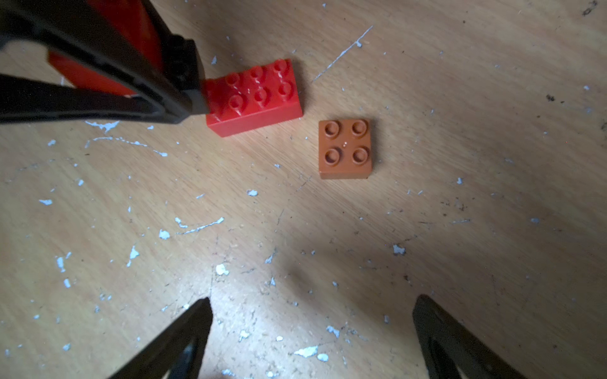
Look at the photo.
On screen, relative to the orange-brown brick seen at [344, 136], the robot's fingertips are lower.
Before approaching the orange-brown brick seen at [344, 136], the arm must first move 2 cm to the right and 6 cm up.
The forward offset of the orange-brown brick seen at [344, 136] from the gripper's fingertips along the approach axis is 7 cm.
